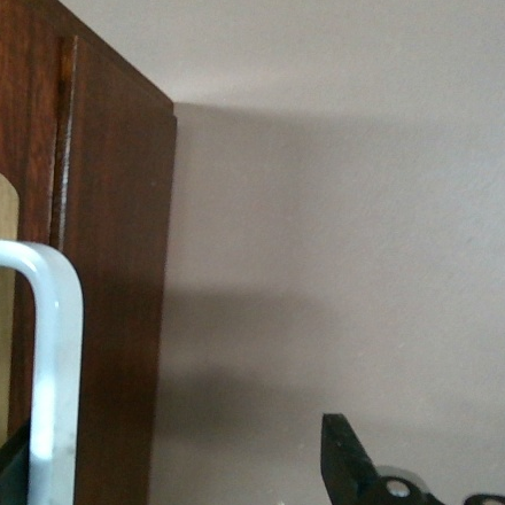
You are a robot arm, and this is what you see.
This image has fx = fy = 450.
How far up or down in the gripper frame must the TCP shift to be aligned with the handle? Report lengths in millimeters. No need to be exact.

63 mm up

Which way is the handle from the fingertips, left or right, and how far? Report lengths in millimeters. No need to be exact.

35 mm left

